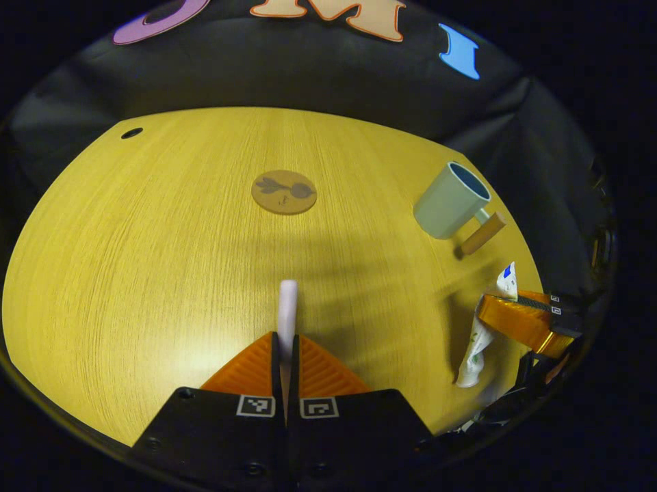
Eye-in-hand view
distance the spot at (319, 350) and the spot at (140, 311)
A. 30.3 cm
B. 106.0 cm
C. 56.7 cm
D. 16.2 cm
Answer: D.
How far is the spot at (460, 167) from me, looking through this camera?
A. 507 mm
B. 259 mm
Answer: B.
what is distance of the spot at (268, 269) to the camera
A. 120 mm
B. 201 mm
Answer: B.
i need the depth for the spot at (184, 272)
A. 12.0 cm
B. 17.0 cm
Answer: B.
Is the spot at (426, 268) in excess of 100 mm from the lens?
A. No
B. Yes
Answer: B.
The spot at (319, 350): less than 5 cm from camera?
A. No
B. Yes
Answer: A.
